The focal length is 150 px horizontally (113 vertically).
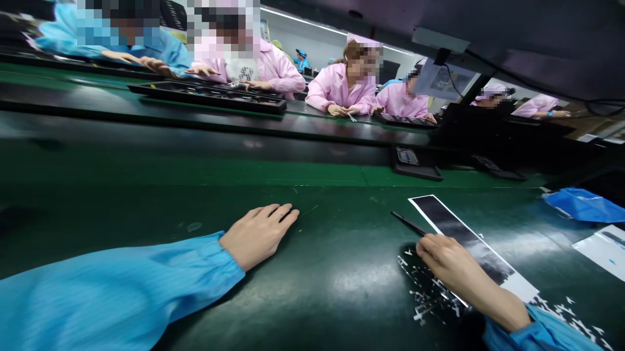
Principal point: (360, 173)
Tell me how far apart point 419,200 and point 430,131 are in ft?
2.829

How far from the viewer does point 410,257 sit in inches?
9.38

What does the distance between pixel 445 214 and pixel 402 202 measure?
10.3 cm

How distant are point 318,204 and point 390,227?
5.78 inches

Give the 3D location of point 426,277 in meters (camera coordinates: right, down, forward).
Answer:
(0.094, 0.198, 0.218)

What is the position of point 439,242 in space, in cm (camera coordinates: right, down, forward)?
(11.0, 12.6, 21.3)

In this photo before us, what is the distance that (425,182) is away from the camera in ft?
1.456

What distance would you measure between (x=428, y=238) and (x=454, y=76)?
0.975 metres

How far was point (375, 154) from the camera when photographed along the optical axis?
1.405 metres

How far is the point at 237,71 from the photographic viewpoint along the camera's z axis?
2.862 feet

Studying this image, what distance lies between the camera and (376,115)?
3.153 feet

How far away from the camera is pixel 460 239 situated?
291 millimetres

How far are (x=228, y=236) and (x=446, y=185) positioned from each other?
497 mm

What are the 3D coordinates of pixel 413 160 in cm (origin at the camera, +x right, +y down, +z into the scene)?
(18.8, -6.8, 54.4)

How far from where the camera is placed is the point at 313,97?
91.2cm

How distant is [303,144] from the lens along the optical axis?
121.7 cm

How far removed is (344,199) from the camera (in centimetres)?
31.5

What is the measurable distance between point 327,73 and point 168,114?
990 mm
